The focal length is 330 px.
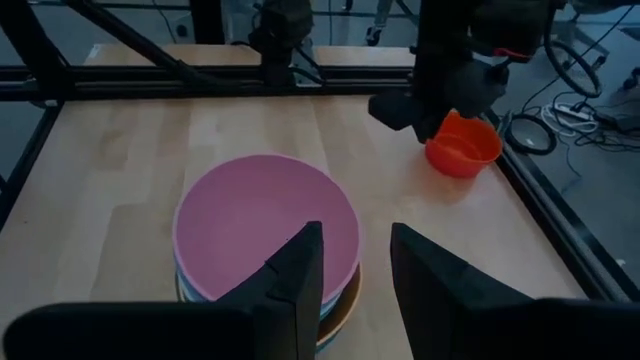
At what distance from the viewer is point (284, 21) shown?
0.51 m

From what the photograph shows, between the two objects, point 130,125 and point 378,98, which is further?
point 130,125

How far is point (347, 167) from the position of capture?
0.52 metres

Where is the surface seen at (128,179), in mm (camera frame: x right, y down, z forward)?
(-278, -4, 461)

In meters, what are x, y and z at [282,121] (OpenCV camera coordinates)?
(-0.073, -0.107, 0.577)

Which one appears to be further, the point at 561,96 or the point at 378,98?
the point at 561,96

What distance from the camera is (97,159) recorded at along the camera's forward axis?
0.48 metres

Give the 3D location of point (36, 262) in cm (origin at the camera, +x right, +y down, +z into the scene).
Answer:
(-33.3, 9.3, 37.3)

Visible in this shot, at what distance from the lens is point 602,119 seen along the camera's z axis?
78.69 inches

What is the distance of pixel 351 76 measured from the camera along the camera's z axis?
673 millimetres

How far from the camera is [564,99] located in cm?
212.7

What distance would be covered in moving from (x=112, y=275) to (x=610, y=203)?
2.05m

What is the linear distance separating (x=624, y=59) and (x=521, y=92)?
3.967ft

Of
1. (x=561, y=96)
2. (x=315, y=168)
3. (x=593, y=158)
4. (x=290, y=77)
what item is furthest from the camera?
(x=561, y=96)

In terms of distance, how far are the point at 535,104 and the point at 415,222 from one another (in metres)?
2.10

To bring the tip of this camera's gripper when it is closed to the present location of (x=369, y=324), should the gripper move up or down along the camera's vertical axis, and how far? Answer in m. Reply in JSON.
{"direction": "down", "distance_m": 0.144}

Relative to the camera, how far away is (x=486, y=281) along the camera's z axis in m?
0.07

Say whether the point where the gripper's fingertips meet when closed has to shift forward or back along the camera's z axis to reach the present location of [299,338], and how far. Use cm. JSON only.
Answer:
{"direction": "back", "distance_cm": 4.3}

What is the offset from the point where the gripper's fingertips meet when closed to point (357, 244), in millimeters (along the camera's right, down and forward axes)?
(17, 33, 160)

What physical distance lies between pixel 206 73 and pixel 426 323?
0.64 metres

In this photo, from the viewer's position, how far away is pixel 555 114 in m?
2.02

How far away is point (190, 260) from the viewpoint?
0.25m

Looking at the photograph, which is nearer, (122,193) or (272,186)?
(272,186)

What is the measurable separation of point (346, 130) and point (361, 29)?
2.16 meters

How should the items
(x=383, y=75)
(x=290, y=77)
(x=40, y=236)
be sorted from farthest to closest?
(x=383, y=75) > (x=290, y=77) > (x=40, y=236)

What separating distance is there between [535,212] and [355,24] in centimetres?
236.0

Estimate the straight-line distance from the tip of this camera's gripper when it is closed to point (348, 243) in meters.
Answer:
0.17
